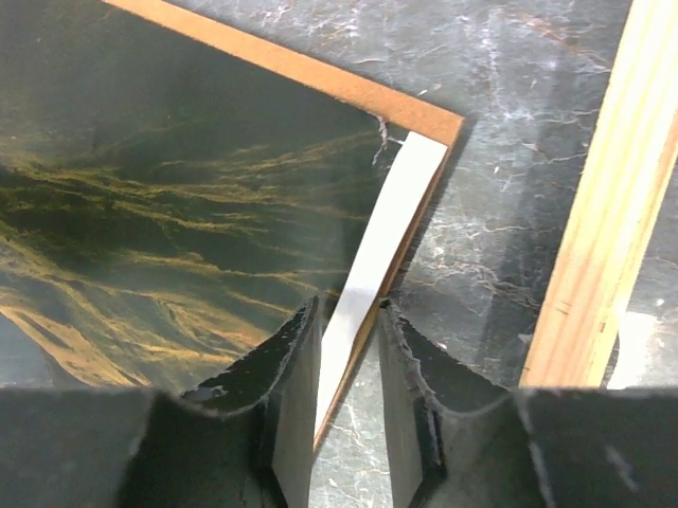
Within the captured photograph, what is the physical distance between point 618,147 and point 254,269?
0.415 ft

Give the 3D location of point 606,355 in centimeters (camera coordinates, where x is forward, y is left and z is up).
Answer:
(11.6, -7.0, -2.6)

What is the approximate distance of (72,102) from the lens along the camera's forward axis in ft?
0.73

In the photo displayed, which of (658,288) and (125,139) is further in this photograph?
(125,139)

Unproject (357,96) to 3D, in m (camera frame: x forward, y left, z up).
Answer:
(0.153, -0.006, 0.053)

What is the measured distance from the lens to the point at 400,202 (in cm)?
14.9

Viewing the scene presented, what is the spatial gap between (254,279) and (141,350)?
0.08 meters

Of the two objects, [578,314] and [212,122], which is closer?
[578,314]

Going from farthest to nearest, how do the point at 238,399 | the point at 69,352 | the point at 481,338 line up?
the point at 69,352 > the point at 481,338 > the point at 238,399

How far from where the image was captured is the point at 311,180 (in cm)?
16.3

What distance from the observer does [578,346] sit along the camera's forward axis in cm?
11.0

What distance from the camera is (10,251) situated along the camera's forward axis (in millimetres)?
259

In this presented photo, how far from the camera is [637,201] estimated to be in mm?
102

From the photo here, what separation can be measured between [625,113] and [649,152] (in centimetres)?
1.0

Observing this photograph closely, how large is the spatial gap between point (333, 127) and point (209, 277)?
8.1 cm

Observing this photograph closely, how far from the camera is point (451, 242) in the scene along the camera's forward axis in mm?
143

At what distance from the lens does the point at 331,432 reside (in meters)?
0.17
